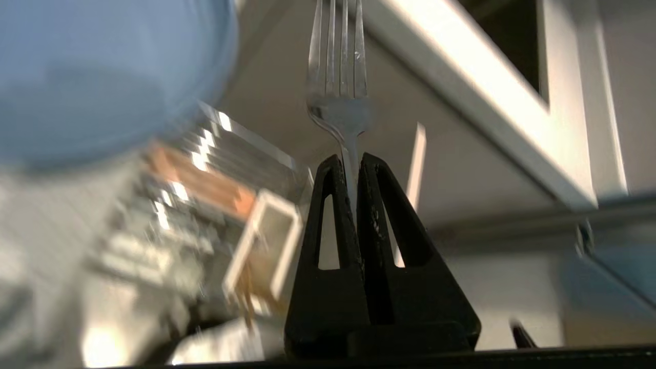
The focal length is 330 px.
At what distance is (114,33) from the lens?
193mm

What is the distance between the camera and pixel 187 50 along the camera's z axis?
0.210 m

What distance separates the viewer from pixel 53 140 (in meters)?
0.160

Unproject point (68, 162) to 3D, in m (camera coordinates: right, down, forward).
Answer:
(-0.130, -0.013, 0.166)

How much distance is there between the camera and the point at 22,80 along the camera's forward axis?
16.4 centimetres

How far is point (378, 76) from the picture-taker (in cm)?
44.2

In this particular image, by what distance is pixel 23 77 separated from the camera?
16.5 centimetres

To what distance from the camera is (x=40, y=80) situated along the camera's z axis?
0.168m

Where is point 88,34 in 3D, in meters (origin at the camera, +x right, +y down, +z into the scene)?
(-0.134, -0.087, 0.186)

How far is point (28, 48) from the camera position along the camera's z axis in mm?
169
